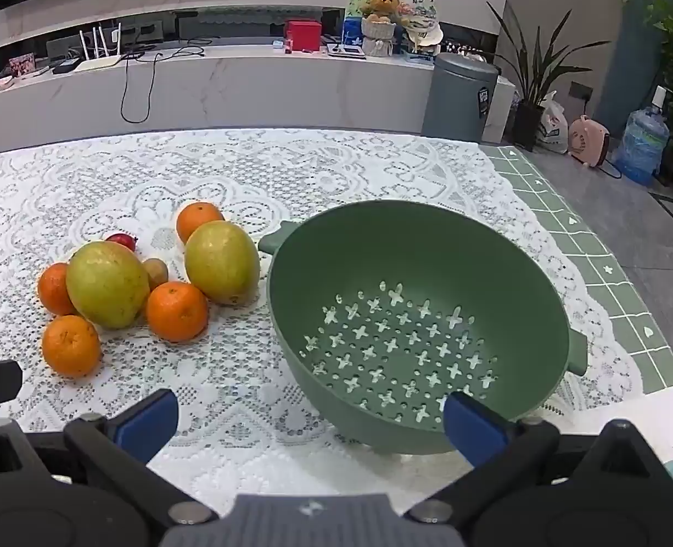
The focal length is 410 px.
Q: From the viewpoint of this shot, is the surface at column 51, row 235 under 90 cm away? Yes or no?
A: Yes
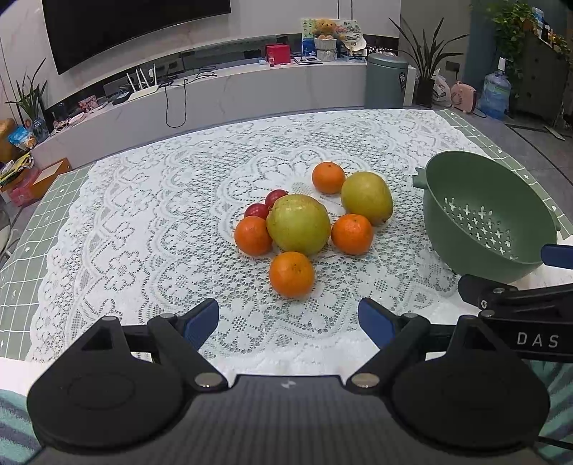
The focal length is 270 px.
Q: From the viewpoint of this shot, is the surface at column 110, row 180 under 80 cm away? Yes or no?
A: Yes
